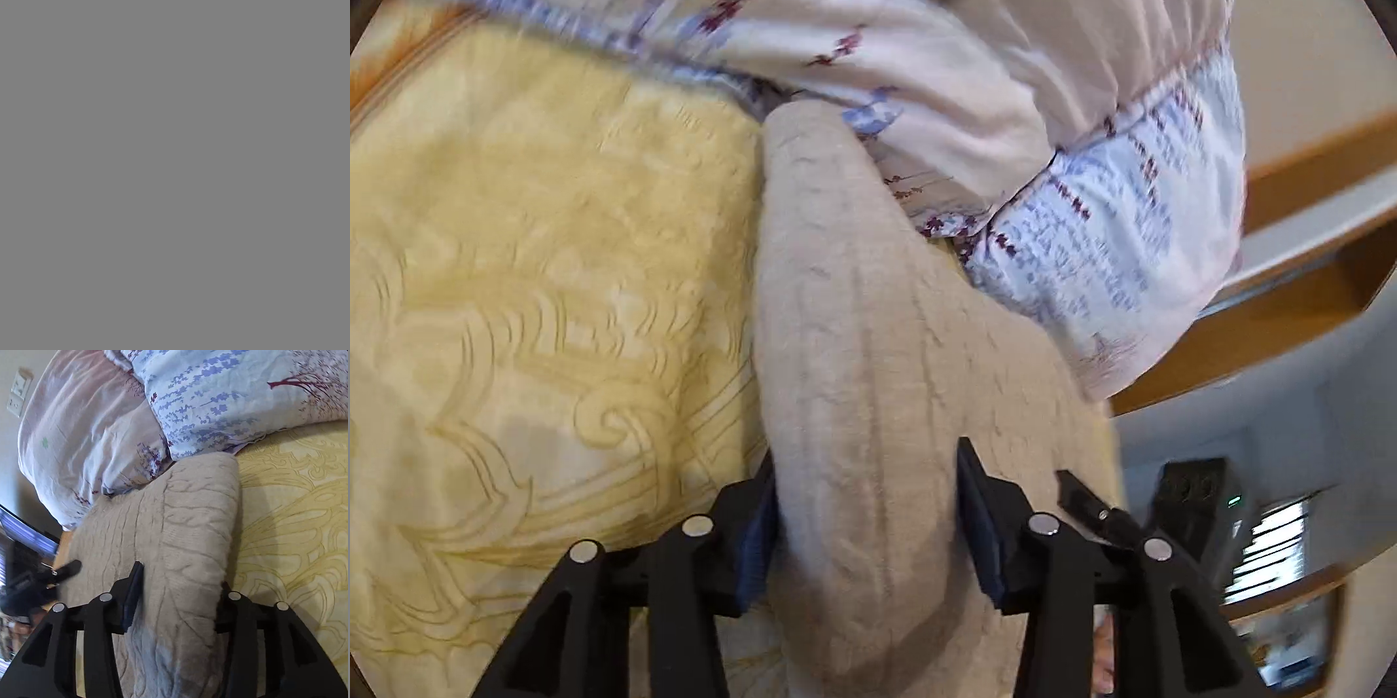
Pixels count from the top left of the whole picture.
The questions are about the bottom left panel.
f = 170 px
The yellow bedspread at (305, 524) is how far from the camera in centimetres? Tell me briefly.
Somewhere near 9.2 centimeters.

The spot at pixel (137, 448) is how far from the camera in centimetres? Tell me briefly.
Somewhere near 22.4 centimeters.

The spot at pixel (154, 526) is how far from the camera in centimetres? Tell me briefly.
Somewhere near 12.2 centimeters.

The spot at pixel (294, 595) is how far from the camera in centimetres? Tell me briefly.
Somewhere near 7.7 centimeters.

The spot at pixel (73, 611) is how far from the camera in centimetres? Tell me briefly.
Somewhere near 6.9 centimeters.

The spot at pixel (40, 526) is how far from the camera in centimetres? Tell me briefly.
Somewhere near 76.0 centimeters.

